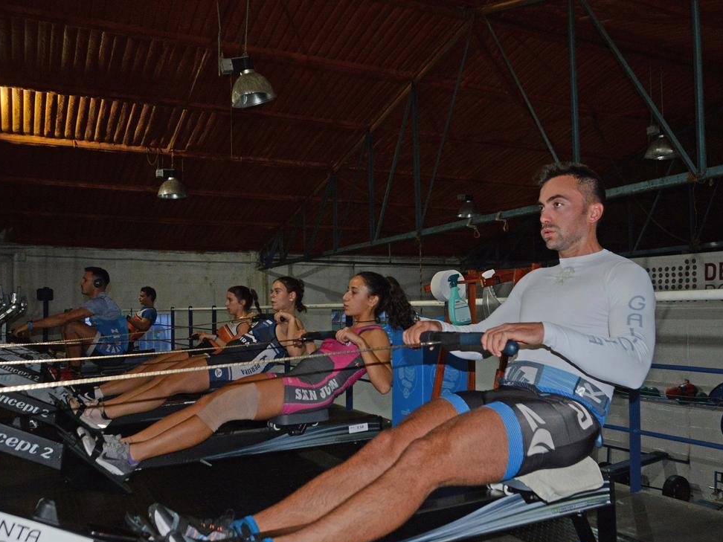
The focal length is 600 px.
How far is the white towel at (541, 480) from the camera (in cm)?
176.5
